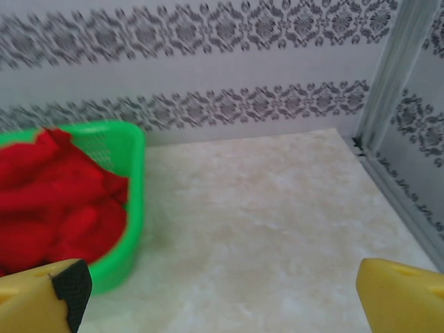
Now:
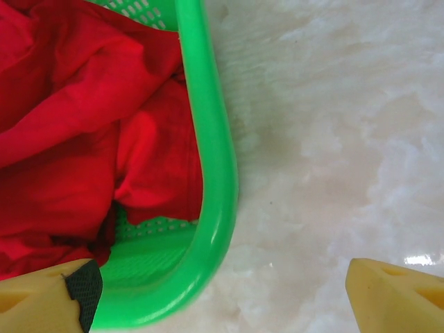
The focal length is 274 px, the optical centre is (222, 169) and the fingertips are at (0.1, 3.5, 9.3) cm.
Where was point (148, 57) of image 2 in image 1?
[104, 181]
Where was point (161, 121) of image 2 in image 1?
[100, 214]
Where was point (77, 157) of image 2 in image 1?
[33, 220]
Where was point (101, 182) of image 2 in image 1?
[44, 239]
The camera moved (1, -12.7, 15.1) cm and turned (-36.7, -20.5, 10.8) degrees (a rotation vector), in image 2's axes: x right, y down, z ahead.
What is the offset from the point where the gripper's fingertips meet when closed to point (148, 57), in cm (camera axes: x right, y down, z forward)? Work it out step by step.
Same point in image 1: (104, 181)
Lens distortion: small
Corrected for the turn = (104, 181) rotated by (36.7, 20.5, -10.8) degrees = (187, 7)
Disparity in y = 7 - 57 = -50 px
Pixels from centre = 7 - 169 = -162 px
Depth = (focal length × move down - pixels from centre × move ahead) / disparity = (274 × (-12.7) - (-162) × 15.1) / (-50) = (-3479.8 - (-2446.2)) / (-50) = -1033.6 / (-50) = 20.7 cm
Right of the camera = (x - centre x) × depth / focal length = (148 - 222) × 20.7 / 274 = -5.6 cm
Down from the camera = (y - centre y) × depth / focal length = (57 - 169) × 20.7 / 274 = -8.5 cm
From the fingertips = (right, down, depth) - fingertips = (-5.6, -8.5, 20.7) - (0.1, 3.5, 9.3) = (-5.7, -12.0, 11.4) cm
If I closed now, would that point be between the fingertips? no
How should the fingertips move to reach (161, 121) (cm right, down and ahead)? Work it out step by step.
Same point in image 1: (100, 214)
Lens distortion: small
Corrected for the turn = (100, 214) rotated by (36.7, 20.5, -10.8) degrees = (195, 44)
Disparity in y = 44 - 121 = -77 px
Pixels from centre = 44 - 169 = -125 px
Depth = (focal length × move down - pixels from centre × move ahead) / disparity = (274 × (-12.7) - (-125) × 15.1) / (-77) = (-3479.8 - (-1887.5)) / (-77) = -1592.3 / (-77) = 20.7 cm
Right of the camera = (x - centre x) × depth / focal length = (161 - 222) × 20.7 / 274 = -4.6 cm
Down from the camera = (y - centre y) × depth / focal length = (121 - 169) × 20.7 / 274 = -3.6 cm
From the fingertips = (right, down, depth) - fingertips = (-4.6, -3.6, 20.7) - (0.1, 3.5, 9.3) = (-4.7, -7.1, 11.4) cm
If I closed now, would that point be between the fingertips? no
